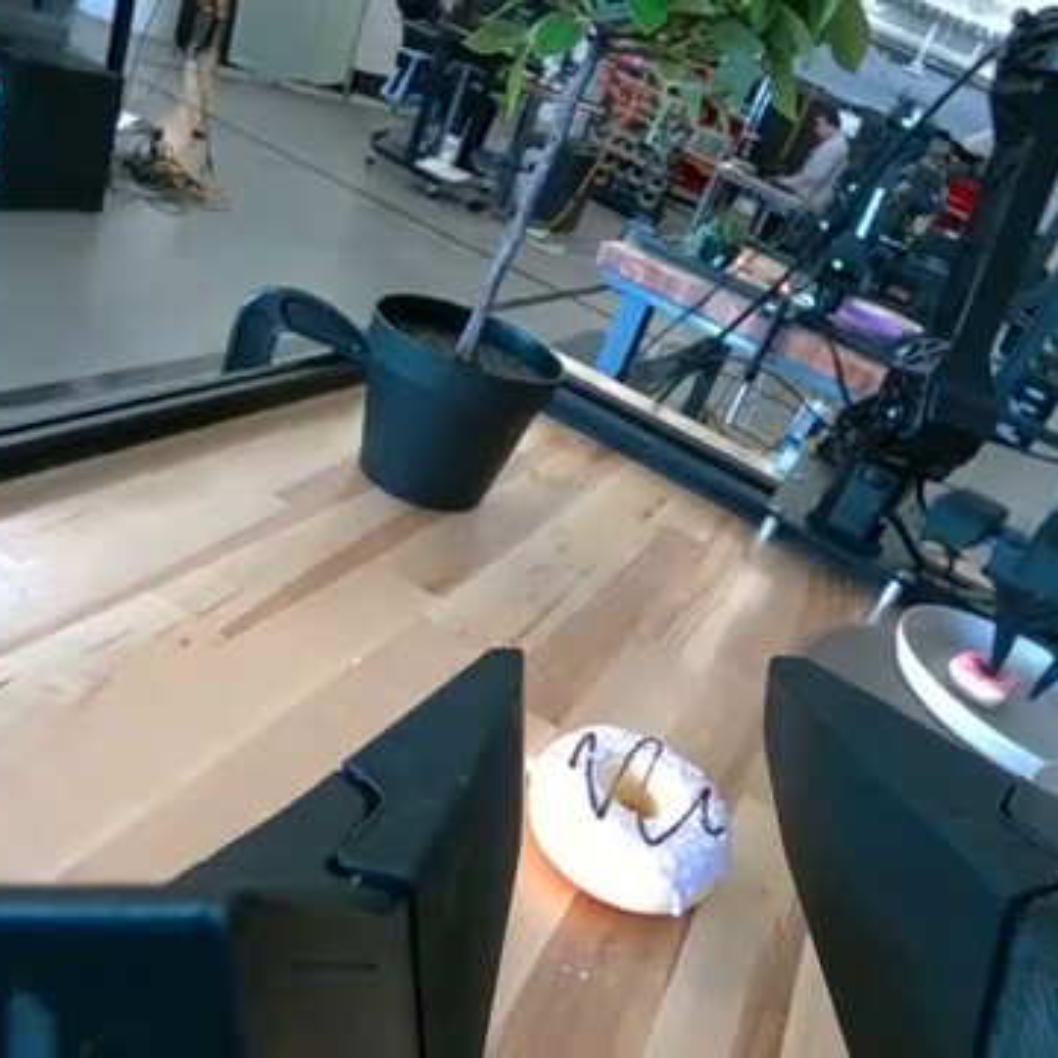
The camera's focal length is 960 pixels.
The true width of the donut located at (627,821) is 0.09 meters.
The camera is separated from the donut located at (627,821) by 0.37 meters.
